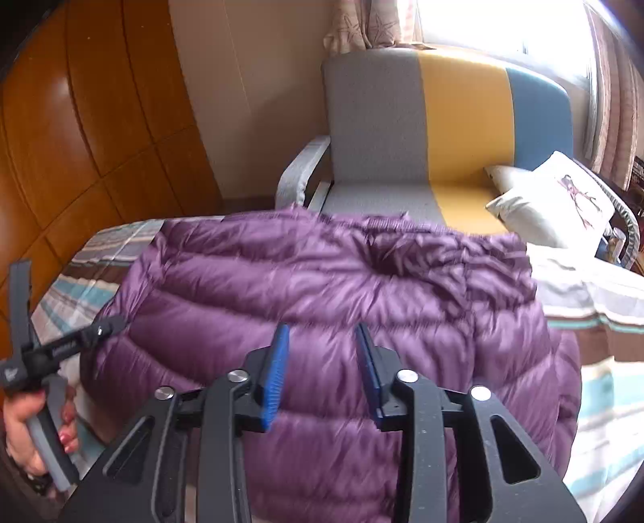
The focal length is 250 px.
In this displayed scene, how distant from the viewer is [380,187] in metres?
0.835

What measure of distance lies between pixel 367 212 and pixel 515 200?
1.436ft

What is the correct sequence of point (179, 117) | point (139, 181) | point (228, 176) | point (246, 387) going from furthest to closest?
point (228, 176) > point (179, 117) > point (139, 181) > point (246, 387)

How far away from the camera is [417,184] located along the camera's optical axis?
820 mm

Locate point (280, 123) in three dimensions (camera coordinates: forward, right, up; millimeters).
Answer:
(1154, -215, 787)

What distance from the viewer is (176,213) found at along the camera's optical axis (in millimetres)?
1226

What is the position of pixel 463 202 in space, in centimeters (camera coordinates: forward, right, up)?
(69.5, 46.9, 22.1)

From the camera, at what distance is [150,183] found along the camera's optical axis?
101.5 centimetres

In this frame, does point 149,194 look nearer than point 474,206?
No

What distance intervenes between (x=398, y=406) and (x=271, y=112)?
1407 millimetres

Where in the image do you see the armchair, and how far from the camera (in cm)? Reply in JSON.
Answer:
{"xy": [442, 120], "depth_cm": 69.7}

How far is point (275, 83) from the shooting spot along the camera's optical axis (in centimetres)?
99.3

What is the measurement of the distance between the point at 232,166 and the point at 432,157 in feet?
3.933

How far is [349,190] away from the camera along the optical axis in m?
0.855

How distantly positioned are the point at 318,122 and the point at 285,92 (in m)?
0.245

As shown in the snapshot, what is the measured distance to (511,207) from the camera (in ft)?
1.515

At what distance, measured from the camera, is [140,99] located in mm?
790

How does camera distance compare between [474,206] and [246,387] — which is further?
[474,206]
